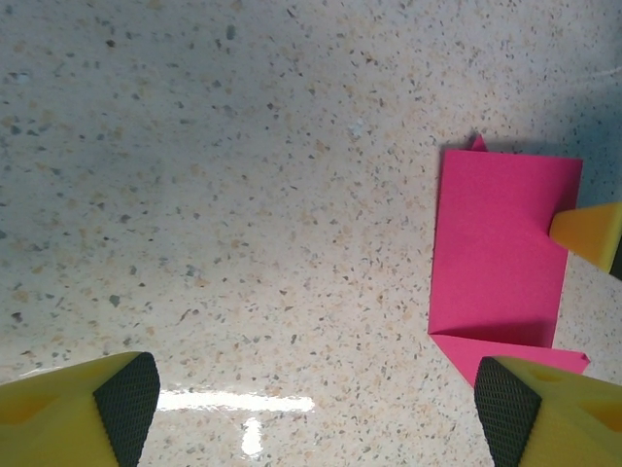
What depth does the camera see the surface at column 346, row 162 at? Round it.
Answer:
17 centimeters
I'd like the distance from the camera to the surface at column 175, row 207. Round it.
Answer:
14 centimeters
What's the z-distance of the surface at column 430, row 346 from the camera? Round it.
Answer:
20 centimeters
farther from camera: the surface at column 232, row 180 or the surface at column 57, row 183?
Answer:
the surface at column 232, row 180
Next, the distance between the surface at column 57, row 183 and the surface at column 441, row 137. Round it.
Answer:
17 centimeters
